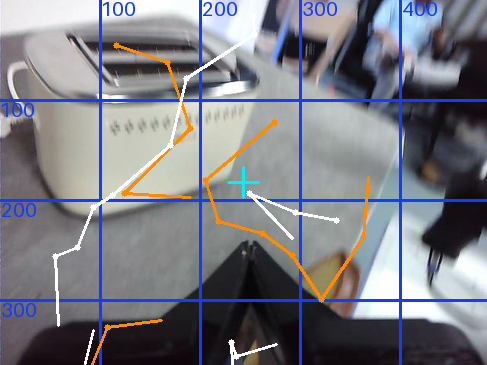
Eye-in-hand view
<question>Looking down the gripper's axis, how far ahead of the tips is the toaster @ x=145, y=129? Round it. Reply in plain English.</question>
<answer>About 24 cm along the axis.</answer>
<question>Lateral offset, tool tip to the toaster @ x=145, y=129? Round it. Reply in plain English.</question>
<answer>About 11 cm left.</answer>
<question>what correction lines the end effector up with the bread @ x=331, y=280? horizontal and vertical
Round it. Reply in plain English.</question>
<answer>About 7 cm right and 11 cm down.</answer>
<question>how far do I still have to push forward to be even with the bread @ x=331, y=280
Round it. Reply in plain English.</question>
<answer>14 cm ahead.</answer>
